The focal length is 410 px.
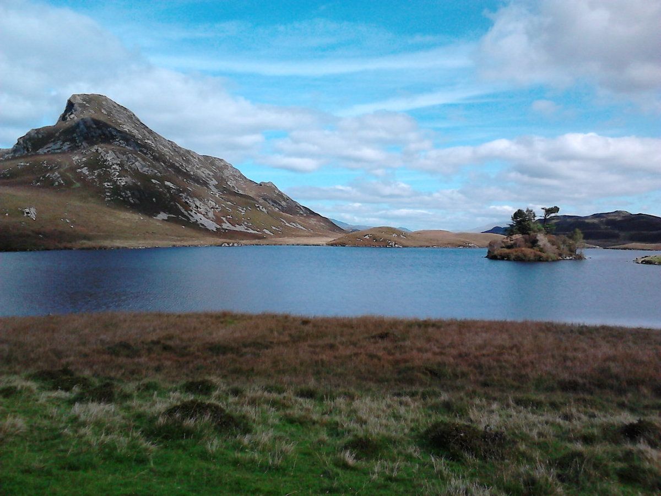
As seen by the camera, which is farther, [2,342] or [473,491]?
[2,342]

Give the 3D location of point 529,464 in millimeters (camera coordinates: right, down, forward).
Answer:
(4798, 5209, 9922)

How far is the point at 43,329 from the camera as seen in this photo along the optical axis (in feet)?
96.6

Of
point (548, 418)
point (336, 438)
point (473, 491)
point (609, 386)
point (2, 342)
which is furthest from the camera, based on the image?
point (2, 342)

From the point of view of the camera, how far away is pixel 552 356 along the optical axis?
23.5 meters

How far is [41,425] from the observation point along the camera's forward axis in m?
11.3

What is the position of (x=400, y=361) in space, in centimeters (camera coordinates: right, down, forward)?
(386, 627, 2281)

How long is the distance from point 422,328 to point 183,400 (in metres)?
21.4

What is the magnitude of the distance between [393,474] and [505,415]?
6.77 meters

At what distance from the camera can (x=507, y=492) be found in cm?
852

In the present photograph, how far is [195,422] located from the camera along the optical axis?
1163 centimetres

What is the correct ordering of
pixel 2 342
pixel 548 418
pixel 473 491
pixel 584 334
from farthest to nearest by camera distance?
pixel 584 334 → pixel 2 342 → pixel 548 418 → pixel 473 491

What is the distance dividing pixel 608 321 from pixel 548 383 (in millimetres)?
28721

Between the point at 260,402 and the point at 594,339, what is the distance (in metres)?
24.5

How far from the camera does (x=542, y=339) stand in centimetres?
2784

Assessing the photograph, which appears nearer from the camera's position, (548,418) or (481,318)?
(548,418)

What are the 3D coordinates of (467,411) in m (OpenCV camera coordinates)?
(4.78, 5.71, 14.34)

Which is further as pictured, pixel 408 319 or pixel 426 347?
pixel 408 319

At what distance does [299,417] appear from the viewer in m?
13.2

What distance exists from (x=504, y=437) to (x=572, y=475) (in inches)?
83.7

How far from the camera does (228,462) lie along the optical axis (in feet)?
31.2

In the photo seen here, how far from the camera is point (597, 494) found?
336 inches

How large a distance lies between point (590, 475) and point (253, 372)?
14.9m
